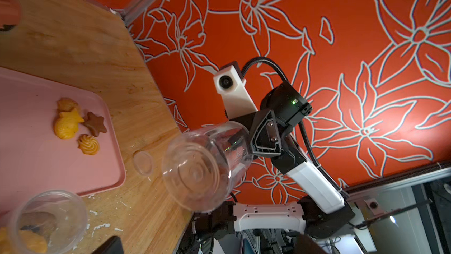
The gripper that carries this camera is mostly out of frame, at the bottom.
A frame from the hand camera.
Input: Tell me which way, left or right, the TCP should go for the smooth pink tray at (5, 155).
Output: left
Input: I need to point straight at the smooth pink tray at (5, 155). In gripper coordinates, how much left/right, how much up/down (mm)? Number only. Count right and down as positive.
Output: [-295, 42]
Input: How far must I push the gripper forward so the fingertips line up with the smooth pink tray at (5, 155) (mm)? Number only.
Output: 161
